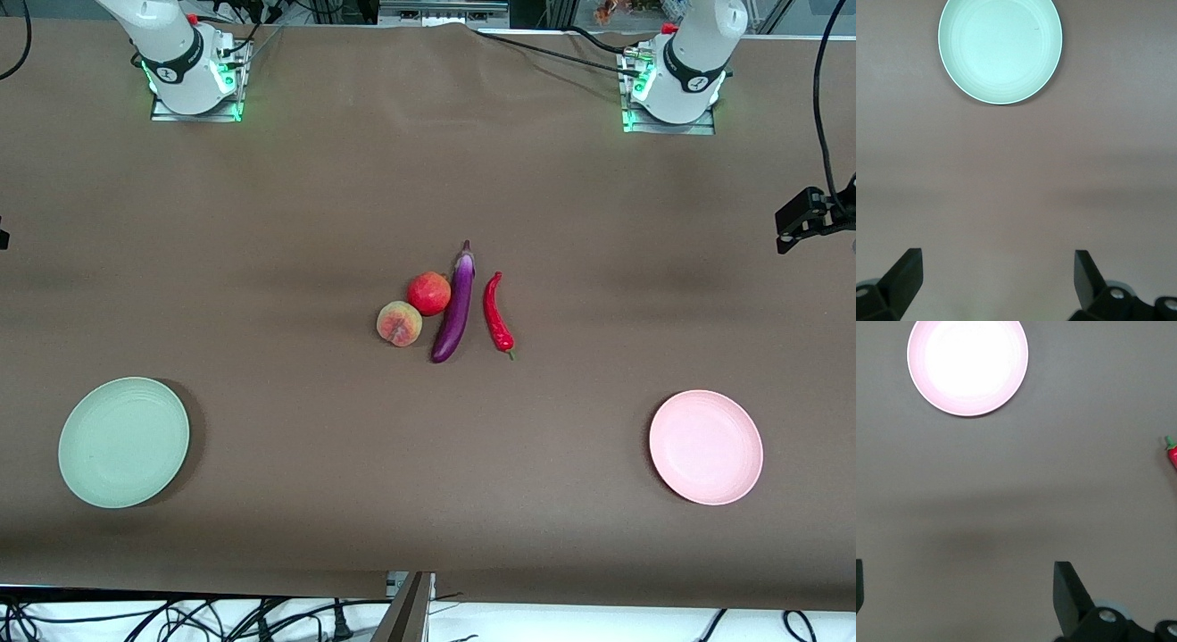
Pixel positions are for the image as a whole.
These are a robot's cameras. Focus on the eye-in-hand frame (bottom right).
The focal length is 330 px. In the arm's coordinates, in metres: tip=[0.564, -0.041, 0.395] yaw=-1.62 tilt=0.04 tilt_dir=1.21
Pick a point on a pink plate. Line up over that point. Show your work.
Pink plate: pixel (966, 355)
Spot straight below the gripper: (982, 463)
Offset right in the image ≈ -0.024 m
Offset up in the image ≈ 0.183 m
Image right, in the arm's axes = (cos(yaw), sin(yaw)) = (cos(-1.62), sin(-1.62)) = (-0.049, -0.999)
Image up, in the arm's axes = (-sin(yaw), cos(yaw)) = (0.999, -0.049)
Move = offset right × image right + offset up × image up = -0.024 × (-0.049, -0.999) + 0.183 × (0.999, -0.049) = (0.184, 0.015) m
Goal = tip + move = (0.564, -0.041) + (0.184, 0.015) = (0.748, -0.026) m
Distance to move = √(0.184² + 0.015²) = 0.185 m
Lined up to begin with (within 0.02 m)? 0.185 ≥ 0.02, so no
